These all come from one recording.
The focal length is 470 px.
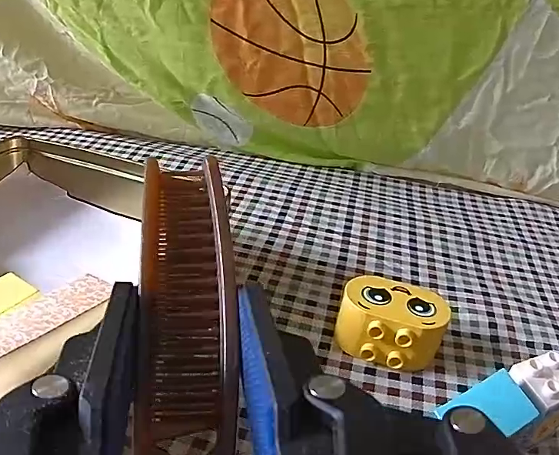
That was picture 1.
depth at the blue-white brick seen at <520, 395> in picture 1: 0.18 m.
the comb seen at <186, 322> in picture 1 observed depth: 0.11 m.
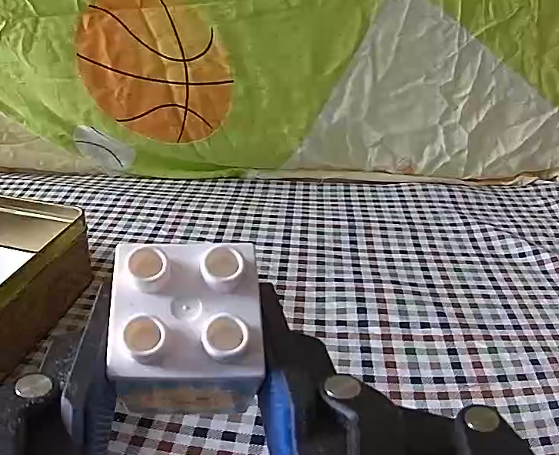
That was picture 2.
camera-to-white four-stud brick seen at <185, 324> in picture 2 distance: 0.09 m.
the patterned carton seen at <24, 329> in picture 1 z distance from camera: 0.17 m.
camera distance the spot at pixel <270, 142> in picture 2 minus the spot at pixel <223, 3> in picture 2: 0.07 m.
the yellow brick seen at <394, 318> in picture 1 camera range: 0.24 m.
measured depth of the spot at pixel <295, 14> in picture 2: 0.41 m.
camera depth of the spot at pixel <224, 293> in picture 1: 0.12 m.
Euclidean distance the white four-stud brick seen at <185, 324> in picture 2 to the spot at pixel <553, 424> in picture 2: 0.22 m.
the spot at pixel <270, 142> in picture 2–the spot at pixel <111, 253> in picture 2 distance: 0.20 m.
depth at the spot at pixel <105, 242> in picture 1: 0.31 m.
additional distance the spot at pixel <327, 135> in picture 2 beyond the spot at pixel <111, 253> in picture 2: 0.11 m.
